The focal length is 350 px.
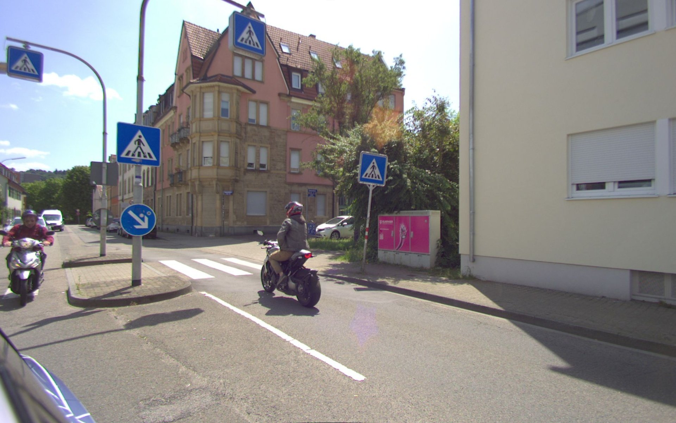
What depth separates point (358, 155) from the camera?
9.14m

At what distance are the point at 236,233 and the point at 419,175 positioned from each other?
15.2 m

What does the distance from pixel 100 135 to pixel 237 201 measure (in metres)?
14.6

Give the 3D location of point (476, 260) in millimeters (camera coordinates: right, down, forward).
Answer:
(3464, 1179, 8445)

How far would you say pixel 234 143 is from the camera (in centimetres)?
2566

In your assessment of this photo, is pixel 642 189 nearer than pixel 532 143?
Yes

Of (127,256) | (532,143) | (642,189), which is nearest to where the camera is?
(642,189)

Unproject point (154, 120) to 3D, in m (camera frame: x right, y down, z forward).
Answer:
(-3.48, -1.69, 6.84)

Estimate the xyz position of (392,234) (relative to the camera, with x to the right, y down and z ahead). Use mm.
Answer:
(1803, 729, 10716)

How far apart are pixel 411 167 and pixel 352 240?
6.68 meters

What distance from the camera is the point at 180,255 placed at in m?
10.6

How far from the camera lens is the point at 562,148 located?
7.06 m

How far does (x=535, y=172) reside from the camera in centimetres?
742

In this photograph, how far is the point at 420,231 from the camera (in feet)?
32.5

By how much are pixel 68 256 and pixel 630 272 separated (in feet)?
44.1

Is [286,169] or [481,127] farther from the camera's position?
[286,169]

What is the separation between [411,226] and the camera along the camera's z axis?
10.1 m

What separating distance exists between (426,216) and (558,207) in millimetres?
3325

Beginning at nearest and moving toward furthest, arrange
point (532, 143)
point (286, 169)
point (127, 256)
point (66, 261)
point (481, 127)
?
point (532, 143)
point (481, 127)
point (66, 261)
point (127, 256)
point (286, 169)

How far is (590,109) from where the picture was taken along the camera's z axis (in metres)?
6.70

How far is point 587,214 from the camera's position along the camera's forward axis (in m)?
6.72

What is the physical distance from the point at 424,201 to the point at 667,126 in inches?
201
